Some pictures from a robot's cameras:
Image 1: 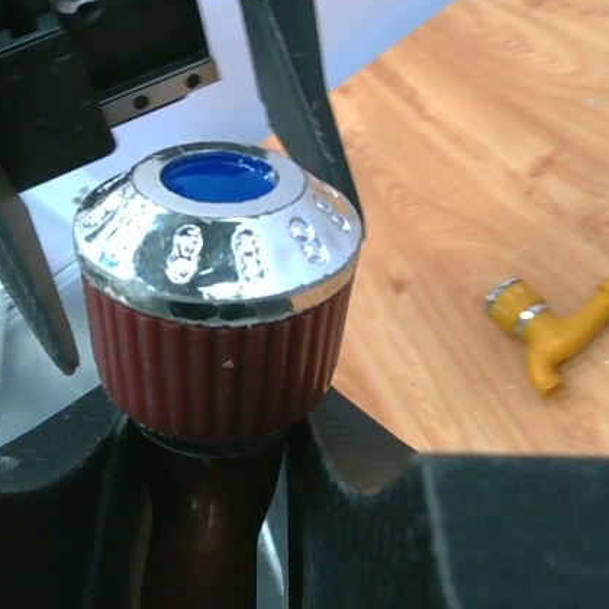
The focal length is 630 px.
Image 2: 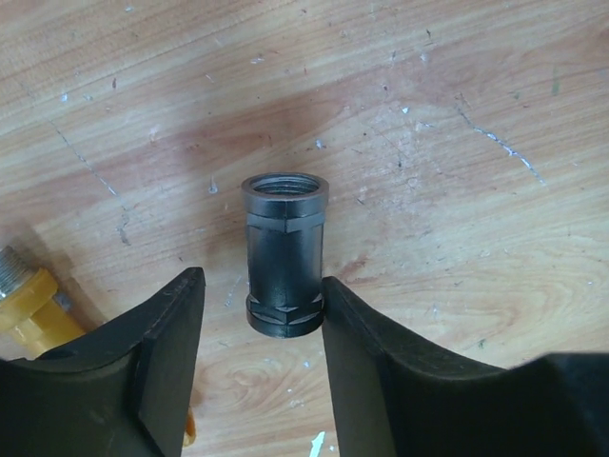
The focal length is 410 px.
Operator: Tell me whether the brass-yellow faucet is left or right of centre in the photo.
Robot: left
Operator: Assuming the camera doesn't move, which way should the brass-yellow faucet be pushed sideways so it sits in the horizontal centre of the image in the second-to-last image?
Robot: left
